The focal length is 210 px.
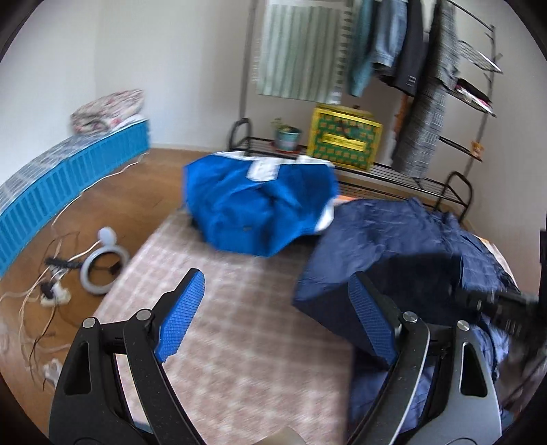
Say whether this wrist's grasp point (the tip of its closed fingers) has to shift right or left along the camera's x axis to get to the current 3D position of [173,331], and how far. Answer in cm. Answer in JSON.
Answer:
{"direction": "left", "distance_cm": 4.0}

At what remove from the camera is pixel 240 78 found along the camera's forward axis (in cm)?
118.2

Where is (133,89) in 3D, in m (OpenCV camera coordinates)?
(-1.180, -1.074, 1.227)

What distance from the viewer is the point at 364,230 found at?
0.413 m

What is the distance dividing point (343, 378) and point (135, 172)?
5.136 feet

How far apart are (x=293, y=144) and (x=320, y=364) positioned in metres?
0.962

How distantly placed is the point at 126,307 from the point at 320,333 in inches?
12.39

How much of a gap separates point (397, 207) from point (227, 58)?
1367 millimetres

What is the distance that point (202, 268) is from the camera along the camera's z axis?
0.351 m

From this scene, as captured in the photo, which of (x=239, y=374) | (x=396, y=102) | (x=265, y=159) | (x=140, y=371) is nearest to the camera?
(x=140, y=371)

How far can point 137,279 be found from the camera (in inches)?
12.49

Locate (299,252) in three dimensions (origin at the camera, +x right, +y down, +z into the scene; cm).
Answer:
(4.8, 6.6, 38.8)

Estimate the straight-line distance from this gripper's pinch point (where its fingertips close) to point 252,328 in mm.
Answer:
186

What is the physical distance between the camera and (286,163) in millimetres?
473

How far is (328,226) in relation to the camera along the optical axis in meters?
0.349

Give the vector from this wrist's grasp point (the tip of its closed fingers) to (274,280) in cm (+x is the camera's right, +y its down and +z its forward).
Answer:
(0.0, 6.9, 20.7)

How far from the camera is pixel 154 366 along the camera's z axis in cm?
4.4

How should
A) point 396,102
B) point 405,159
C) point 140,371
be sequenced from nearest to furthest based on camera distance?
point 140,371
point 405,159
point 396,102

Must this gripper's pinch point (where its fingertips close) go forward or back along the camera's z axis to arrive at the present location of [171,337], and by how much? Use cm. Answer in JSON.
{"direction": "back", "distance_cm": 6.5}

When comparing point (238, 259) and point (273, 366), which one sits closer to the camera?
point (273, 366)

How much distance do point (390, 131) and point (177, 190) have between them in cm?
128.8

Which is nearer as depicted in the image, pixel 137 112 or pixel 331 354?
pixel 331 354

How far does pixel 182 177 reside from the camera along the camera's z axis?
1197 mm

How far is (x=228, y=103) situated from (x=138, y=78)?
861 millimetres

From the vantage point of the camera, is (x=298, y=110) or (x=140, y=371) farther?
(x=298, y=110)

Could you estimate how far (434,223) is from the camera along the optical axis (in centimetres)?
48.6

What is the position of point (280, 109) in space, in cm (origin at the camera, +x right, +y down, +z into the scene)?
(4.2, -65.8, 116.9)
